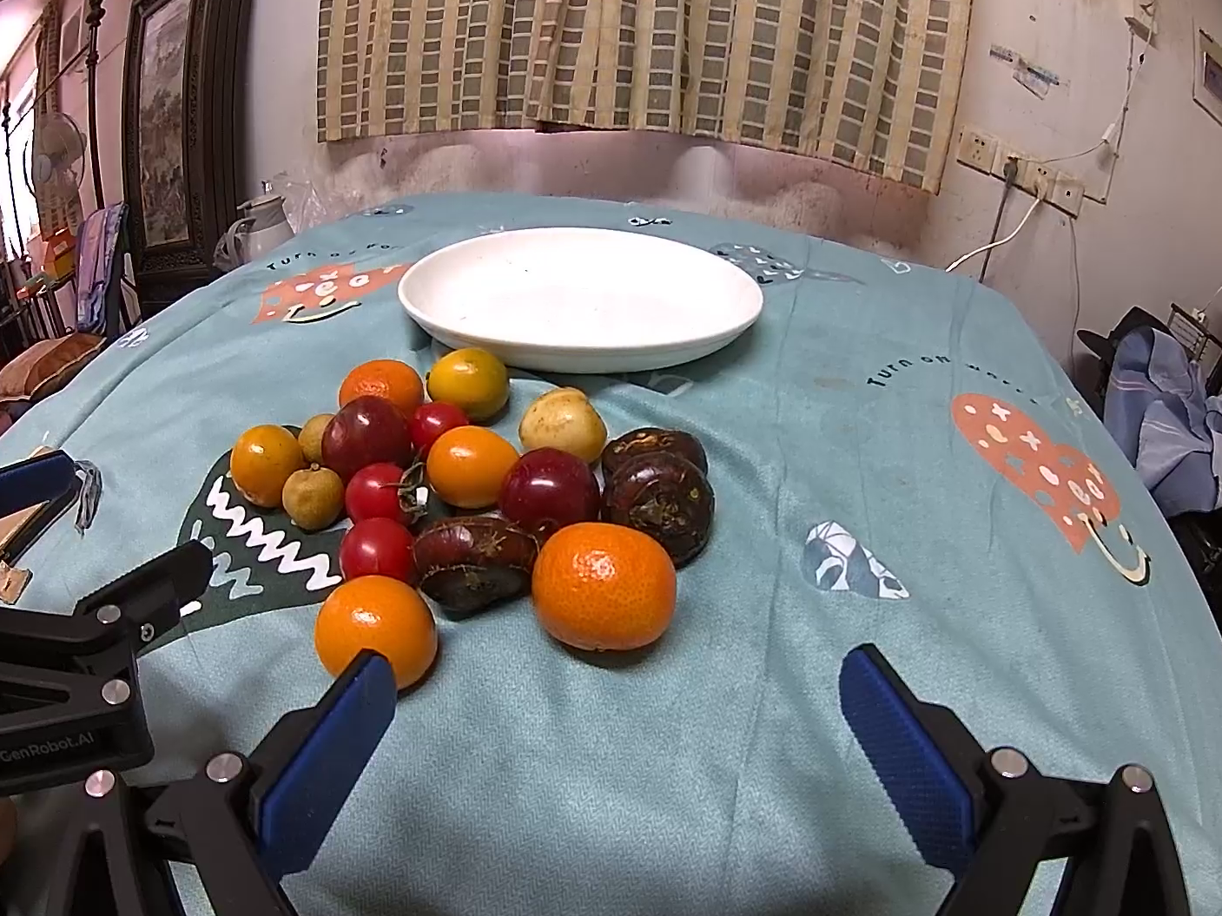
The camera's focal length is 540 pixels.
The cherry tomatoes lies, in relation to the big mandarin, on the left side of it in the image.
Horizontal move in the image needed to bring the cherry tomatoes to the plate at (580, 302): right.
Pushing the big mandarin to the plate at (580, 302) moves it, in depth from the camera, farther
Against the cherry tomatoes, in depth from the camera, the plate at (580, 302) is farther.
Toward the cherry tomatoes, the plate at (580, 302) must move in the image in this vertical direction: down.
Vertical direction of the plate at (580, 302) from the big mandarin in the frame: up
